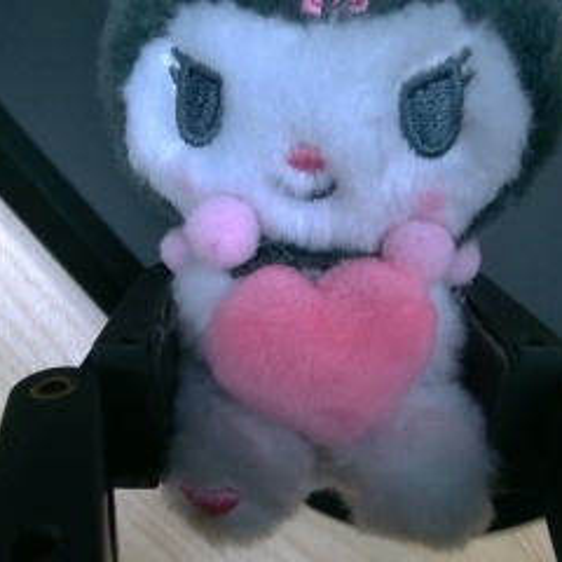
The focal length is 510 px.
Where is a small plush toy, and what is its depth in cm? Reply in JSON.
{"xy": [345, 122], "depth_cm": 6.8}
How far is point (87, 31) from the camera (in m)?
0.154
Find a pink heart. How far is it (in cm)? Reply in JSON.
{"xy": [317, 345], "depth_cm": 6.8}
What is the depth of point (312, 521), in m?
0.167
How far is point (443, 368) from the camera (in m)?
0.081
